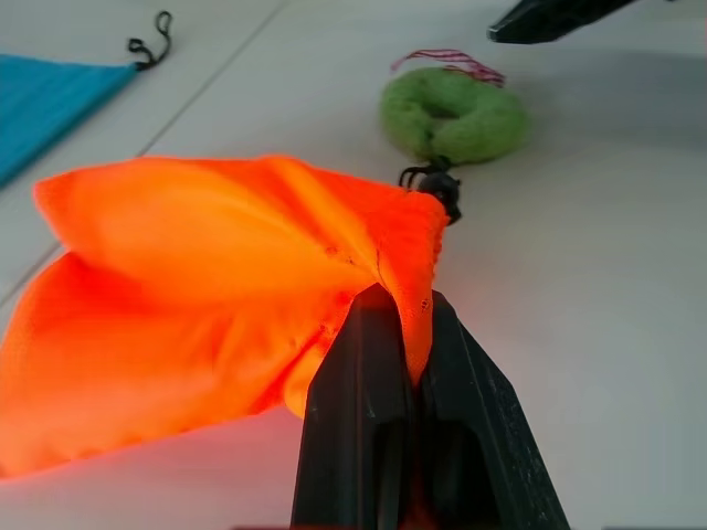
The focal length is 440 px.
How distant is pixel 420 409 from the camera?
6.5 cm

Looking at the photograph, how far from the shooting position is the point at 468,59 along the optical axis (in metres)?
0.290

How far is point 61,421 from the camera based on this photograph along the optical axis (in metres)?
0.142

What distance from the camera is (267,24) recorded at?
391mm

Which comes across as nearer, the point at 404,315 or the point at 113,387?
the point at 404,315

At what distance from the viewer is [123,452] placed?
14.9 centimetres

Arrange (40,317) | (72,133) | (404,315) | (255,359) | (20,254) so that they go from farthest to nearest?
(72,133)
(20,254)
(40,317)
(255,359)
(404,315)

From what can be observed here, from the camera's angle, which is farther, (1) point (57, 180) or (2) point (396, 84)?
(2) point (396, 84)

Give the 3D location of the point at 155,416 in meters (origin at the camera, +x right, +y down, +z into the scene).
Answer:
(-0.062, 0.048, 0.137)

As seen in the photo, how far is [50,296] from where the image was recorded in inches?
6.41

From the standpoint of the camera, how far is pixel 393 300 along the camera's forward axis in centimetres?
7.6

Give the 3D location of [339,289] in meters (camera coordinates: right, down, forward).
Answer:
(-0.003, 0.006, 0.114)

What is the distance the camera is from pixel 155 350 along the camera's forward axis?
0.460 ft

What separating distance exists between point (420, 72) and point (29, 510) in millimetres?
268

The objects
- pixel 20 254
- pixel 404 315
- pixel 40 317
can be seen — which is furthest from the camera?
pixel 20 254

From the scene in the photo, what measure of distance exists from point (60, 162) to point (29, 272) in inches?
4.02

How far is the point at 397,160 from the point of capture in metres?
0.245

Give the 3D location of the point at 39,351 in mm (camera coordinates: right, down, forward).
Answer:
(-109, 30, 151)

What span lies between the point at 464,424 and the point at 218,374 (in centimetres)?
8.7

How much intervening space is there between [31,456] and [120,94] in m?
0.294

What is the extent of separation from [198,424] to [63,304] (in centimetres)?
7.2

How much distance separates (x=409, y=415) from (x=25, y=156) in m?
0.350
